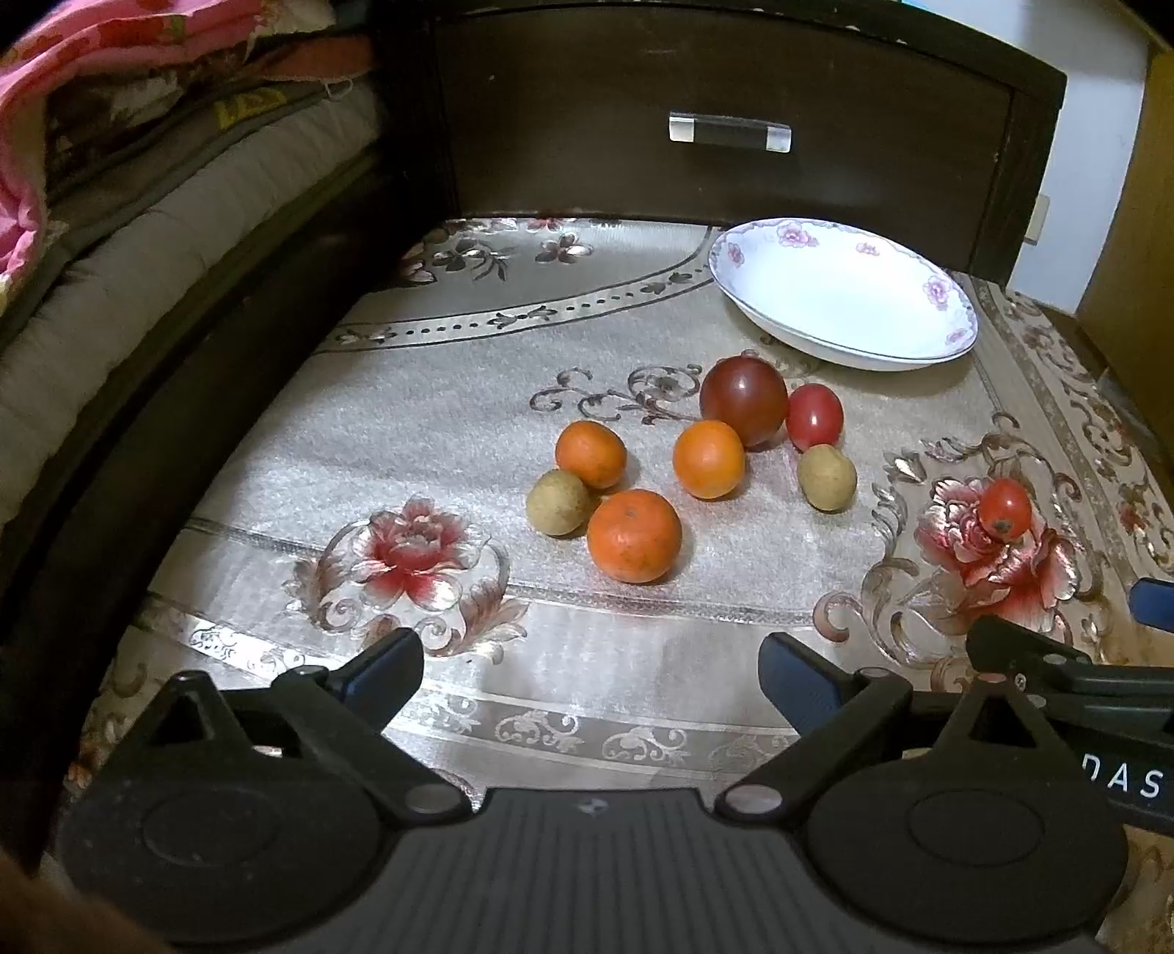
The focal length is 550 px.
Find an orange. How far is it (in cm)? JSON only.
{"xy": [633, 531], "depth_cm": 19.4}
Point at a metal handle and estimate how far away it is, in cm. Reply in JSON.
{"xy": [687, 127], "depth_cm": 31.9}
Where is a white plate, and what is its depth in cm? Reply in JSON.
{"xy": [837, 293], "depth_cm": 33.2}
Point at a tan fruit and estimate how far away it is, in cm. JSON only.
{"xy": [825, 472], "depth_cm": 21.6}
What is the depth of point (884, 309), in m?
0.32
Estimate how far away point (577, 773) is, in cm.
16.4
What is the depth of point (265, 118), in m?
0.24
